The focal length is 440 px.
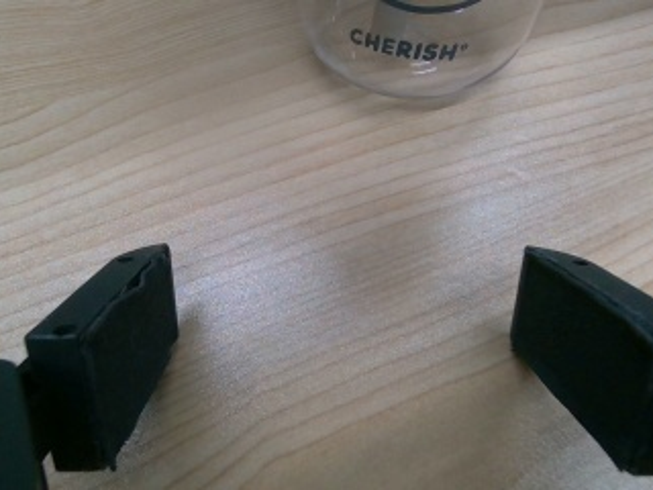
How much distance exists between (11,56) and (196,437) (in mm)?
143

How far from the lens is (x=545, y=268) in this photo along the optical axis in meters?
0.083

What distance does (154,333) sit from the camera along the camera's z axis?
78 mm

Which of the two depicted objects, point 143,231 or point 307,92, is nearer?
point 143,231

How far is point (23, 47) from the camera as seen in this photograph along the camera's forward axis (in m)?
0.147

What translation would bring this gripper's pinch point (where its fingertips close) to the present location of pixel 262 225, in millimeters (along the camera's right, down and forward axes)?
(-20, -13, 4)

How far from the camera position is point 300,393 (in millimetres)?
97

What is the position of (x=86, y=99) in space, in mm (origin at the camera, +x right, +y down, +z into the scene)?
(-77, -47, 136)

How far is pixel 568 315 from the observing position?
0.078 meters

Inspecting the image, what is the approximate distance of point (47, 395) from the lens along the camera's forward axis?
6.0 centimetres

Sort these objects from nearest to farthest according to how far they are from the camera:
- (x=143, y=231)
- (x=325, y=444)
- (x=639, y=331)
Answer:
1. (x=639, y=331)
2. (x=325, y=444)
3. (x=143, y=231)

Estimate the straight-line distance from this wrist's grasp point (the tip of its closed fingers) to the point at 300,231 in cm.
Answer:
1.5

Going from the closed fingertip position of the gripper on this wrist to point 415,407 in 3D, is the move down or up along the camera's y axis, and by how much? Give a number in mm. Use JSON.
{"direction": "down", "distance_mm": 28}

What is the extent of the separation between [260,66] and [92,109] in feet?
0.182

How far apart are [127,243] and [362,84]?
0.086 m

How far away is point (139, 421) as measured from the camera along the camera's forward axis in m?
0.093

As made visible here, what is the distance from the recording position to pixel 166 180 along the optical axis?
123 mm

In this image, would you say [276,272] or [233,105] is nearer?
[276,272]

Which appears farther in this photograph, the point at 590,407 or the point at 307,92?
the point at 307,92

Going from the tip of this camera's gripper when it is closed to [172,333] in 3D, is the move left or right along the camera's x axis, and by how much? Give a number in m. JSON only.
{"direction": "left", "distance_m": 0.037}

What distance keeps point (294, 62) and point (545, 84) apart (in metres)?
0.083

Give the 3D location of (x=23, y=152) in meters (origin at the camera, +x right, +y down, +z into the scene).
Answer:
(-0.090, -0.028, 0.125)

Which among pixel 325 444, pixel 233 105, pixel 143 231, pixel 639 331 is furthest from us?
pixel 233 105

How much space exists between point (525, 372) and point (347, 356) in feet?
0.131

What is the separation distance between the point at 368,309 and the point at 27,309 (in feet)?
0.271

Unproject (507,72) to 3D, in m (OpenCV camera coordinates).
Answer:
(0.060, -0.057, 0.151)

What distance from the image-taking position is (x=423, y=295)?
110 mm
